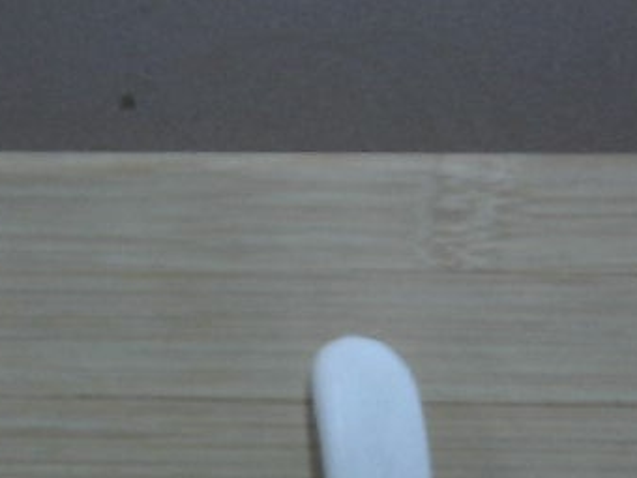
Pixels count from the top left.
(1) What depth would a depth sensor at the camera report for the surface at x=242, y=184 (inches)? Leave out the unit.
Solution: 5.7
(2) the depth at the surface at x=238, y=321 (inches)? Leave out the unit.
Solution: 5.8
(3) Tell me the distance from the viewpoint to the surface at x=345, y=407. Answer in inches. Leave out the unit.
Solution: 5.7
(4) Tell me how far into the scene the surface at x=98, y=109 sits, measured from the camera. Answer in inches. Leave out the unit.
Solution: 6.3
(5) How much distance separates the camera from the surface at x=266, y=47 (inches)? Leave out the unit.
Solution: 6.3
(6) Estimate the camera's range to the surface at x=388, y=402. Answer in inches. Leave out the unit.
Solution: 5.7
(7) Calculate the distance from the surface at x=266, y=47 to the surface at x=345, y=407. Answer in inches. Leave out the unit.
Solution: 2.6
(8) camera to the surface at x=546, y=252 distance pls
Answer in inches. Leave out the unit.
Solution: 5.7
